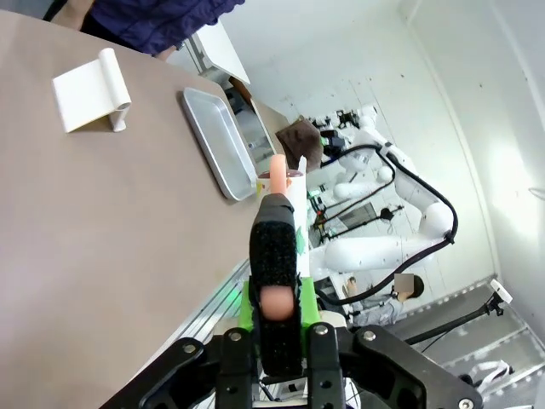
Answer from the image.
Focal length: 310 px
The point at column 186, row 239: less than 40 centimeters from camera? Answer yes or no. No
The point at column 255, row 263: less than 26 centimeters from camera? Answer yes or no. Yes
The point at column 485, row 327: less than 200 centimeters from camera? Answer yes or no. No
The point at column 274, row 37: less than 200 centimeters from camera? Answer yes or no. No
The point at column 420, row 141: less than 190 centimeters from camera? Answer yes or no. No
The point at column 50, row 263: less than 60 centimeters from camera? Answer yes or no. Yes
